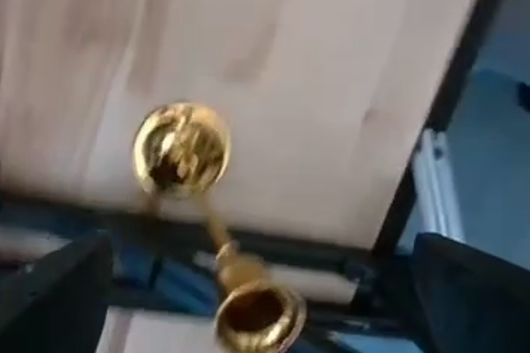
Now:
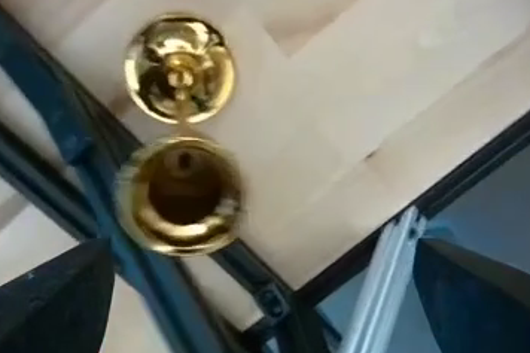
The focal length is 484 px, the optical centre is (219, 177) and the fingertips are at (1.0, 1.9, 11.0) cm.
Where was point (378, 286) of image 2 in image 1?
[433, 204]
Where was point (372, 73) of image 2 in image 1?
[328, 54]
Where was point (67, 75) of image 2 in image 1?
[104, 215]
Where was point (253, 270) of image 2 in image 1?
[330, 257]
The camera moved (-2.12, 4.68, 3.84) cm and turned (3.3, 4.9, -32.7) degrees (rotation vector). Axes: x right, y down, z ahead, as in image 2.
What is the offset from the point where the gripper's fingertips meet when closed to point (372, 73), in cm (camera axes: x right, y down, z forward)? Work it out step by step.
In image 1: (328, 54)
Lens distortion: small
Corrected for the turn = (328, 54) rotated by (-3.3, -4.9, 32.7) degrees = (326, 148)
Disparity in y = 148 - 73 = 75 px
Pixels from centre = 148 - 177 = -29 px
Depth = (focal length × move down - pixels from centre × move ahead) / disparity = (484 × 4.68 - (-29) × 3.84) / 75 = (2265.12 - (-111.36)) / 75 = 2376.48 / 75 = 31.7 cm
Right of the camera = (x - centre x) × depth / focal length = (372 - 219) × 31.7 / 484 = 10.0 cm
Down from the camera = (y - centre y) × depth / focal length = (73 - 177) × 31.7 / 484 = -6.8 cm
Offset = (right, down, depth) - fingertips = (10.0, -6.8, 31.7) - (1.0, 1.9, 11.0) = (9.0, -8.7, 20.7) cm
Between the fingers? no
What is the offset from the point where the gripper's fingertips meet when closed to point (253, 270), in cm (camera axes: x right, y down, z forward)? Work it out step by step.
In image 1: (330, 257)
Lens distortion: small
Corrected for the turn = (330, 257) rotated by (-3.3, -4.9, 32.7) degrees = (222, 320)
Disparity in y = 320 - 270 = 50 px
Pixels from centre = 320 - 177 = 143 px
Depth = (focal length × move down - pixels from centre × move ahead) / disparity = (484 × 4.68 - 143 × 3.84) / 50 = (2265.12 - 549.12) / 50 = 1716 / 50 = 34.3 cm
Right of the camera = (x - centre x) × depth / focal length = (253 - 219) × 34.3 / 484 = 2.4 cm
Down from the camera = (y - centre y) × depth / focal length = (270 - 177) × 34.3 / 484 = 6.6 cm
Offset = (right, down, depth) - fingertips = (2.4, 6.6, 34.3) - (1.0, 1.9, 11.0) = (1.4, 4.7, 23.3) cm
Between the fingers? no
